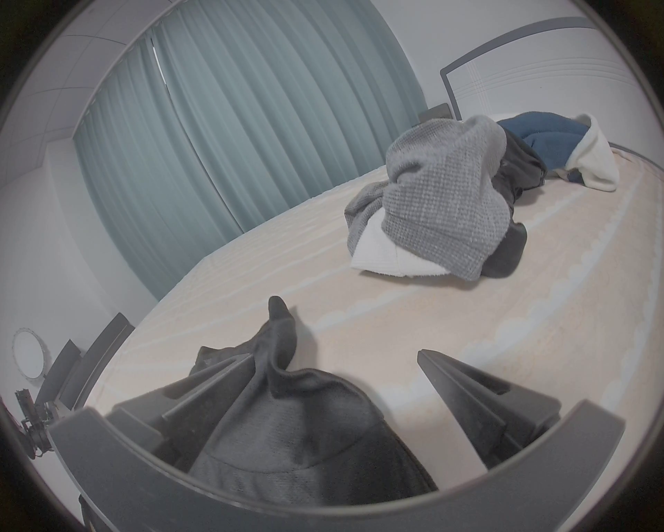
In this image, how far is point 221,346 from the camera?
0.614ft

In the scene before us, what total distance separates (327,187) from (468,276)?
1306 millimetres

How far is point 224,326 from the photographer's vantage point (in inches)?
8.80

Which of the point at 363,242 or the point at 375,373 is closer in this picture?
the point at 375,373

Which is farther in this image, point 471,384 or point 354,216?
point 354,216

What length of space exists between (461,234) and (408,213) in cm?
3.8

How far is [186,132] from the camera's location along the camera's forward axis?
0.92 m

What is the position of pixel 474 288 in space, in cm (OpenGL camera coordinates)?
(10.8, -1.7, -11.3)

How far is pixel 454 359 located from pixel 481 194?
0.10 m

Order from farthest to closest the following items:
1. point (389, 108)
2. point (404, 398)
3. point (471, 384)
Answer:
point (389, 108) > point (404, 398) > point (471, 384)

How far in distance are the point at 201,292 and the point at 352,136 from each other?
1.29 metres

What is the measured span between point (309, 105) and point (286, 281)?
131.2cm

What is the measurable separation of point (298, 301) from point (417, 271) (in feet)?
0.42

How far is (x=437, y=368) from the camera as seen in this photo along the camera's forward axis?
67 mm

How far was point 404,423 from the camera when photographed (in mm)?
69

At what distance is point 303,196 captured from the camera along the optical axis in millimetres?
1281

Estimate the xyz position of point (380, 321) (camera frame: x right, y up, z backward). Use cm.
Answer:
(3.8, -4.3, -13.1)

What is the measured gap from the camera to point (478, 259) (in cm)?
9.4

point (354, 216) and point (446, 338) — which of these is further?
point (354, 216)

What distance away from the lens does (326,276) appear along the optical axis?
216 millimetres

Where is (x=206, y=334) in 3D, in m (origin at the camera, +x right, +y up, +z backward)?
(-0.188, -0.103, -0.227)

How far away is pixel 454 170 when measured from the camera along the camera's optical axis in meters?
0.09

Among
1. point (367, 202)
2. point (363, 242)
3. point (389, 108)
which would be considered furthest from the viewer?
point (389, 108)
